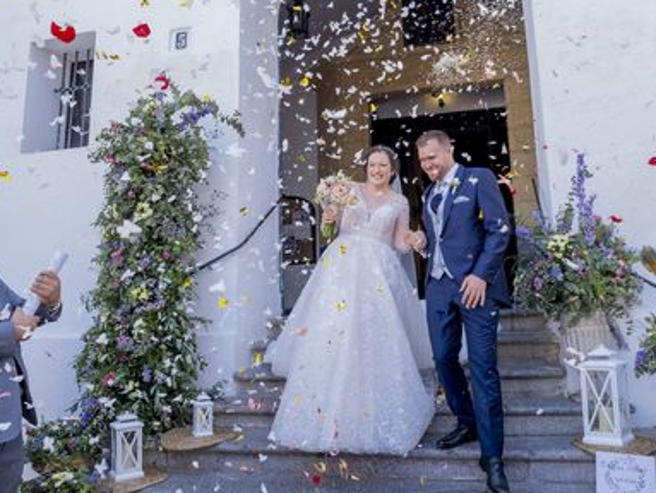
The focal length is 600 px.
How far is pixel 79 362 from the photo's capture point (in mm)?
4306

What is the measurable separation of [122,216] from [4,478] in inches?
86.3

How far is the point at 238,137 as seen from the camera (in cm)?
481

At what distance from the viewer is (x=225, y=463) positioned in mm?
3600

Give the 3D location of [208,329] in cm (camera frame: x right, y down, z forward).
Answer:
(-90, 61, 461)

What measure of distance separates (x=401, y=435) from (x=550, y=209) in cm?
205

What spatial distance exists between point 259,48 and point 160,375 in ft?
9.27

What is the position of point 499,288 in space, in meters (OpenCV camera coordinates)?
(0.87, 0.21, 3.03)

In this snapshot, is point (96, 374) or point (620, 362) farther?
point (96, 374)

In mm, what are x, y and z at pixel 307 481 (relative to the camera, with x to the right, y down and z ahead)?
(-104, 1238, 3286)

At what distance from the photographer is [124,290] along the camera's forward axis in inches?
166

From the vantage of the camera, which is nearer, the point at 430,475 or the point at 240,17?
the point at 430,475

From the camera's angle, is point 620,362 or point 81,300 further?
point 81,300

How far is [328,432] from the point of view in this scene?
10.0 feet

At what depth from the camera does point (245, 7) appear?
194 inches

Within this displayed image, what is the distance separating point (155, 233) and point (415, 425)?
7.46ft

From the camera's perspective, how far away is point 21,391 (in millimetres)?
2647

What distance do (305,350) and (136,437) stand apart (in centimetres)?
112

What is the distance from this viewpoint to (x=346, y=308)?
3271mm

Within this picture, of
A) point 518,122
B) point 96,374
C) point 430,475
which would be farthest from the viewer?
point 518,122

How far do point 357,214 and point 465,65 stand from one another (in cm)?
421

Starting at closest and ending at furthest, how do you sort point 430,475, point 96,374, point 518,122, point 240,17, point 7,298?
point 7,298, point 430,475, point 96,374, point 240,17, point 518,122

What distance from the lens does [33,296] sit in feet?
7.69
